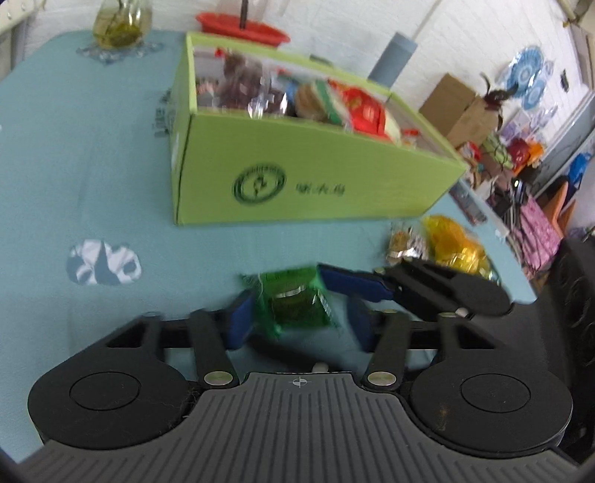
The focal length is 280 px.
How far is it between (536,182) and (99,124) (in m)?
3.080

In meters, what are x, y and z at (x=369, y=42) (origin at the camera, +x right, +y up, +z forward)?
(0.177, 0.510, 0.601)

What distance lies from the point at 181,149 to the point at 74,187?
0.109 m

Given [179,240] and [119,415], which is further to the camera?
[179,240]

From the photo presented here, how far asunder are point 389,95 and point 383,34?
16.93 inches

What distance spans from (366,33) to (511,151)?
49.03 inches

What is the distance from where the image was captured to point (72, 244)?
13.3 cm

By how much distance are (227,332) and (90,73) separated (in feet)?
1.280

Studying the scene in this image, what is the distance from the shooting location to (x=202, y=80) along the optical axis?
199mm

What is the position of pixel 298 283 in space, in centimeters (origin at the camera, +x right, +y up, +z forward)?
(-0.2, -2.6, 14.6)

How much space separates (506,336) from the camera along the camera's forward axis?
0.113 metres

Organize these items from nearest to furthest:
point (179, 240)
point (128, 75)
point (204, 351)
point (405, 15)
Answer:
1. point (204, 351)
2. point (179, 240)
3. point (128, 75)
4. point (405, 15)

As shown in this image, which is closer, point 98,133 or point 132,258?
point 132,258

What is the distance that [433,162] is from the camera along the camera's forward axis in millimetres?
226

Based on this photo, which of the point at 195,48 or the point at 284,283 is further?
the point at 195,48

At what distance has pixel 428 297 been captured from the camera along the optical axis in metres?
0.153

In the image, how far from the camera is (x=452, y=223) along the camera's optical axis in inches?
10.88

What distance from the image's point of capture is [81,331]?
109 mm

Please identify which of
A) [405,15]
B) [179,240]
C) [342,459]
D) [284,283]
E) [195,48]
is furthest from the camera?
[405,15]

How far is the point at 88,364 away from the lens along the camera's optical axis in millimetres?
53

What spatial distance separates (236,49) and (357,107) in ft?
0.438

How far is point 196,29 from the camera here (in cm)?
44.3

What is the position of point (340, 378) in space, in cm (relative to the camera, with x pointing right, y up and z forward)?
(0.9, -3.5, 6.1)
